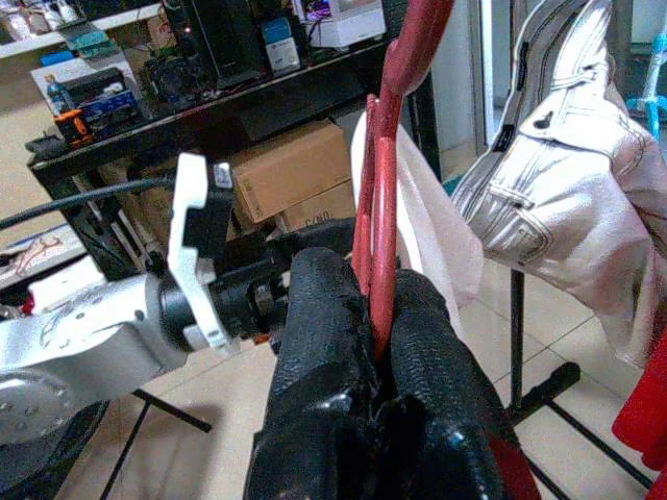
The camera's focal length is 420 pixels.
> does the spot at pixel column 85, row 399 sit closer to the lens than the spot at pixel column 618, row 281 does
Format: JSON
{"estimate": true}
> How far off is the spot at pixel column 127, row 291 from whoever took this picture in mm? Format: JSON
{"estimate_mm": 239}
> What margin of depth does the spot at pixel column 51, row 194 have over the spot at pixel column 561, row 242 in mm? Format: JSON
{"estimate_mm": 751}
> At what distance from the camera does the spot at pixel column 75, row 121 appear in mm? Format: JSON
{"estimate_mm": 1286}
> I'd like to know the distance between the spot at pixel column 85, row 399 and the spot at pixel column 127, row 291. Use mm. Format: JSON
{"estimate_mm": 69}
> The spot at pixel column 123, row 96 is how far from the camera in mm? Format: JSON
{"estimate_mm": 1408}
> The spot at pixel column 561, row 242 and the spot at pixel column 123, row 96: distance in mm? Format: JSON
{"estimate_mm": 1429}
